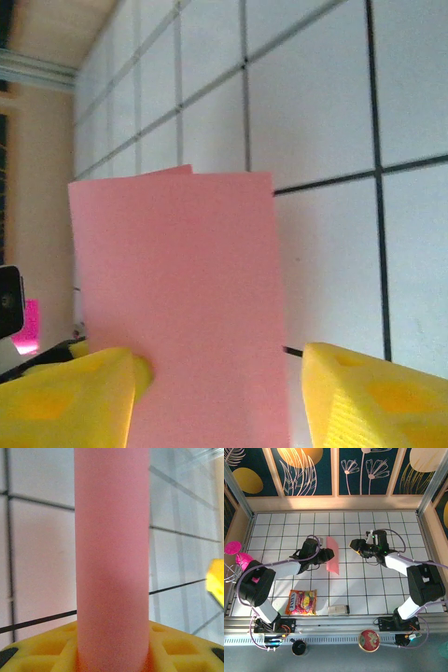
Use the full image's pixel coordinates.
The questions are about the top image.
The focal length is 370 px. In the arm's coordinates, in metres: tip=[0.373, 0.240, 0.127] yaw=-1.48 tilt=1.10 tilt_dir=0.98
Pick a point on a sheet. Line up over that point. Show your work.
Sheet: at (180, 298)
Spot straight below the gripper: (443, 323)
Offset right in the image: about -0.085 m
Offset up in the image: about 0.012 m
Image right, in the arm's axes = (cos(yaw), sin(yaw)) = (cos(-1.48), sin(-1.48)) = (0.091, -0.996)
Image up, in the arm's axes = (-sin(yaw), cos(yaw)) = (0.996, 0.091)
Move = offset right * image right + offset up * image up = -0.085 * (0.091, -0.996) + 0.012 * (0.996, 0.091) = (0.004, 0.086) m
Target = tip + move = (0.373, 0.240) + (0.004, 0.086) = (0.377, 0.326) m
Distance to move = sqrt(0.004^2 + 0.086^2) = 0.086 m
Lined up before the move (within 0.02 m)? 0.086 >= 0.02, so no
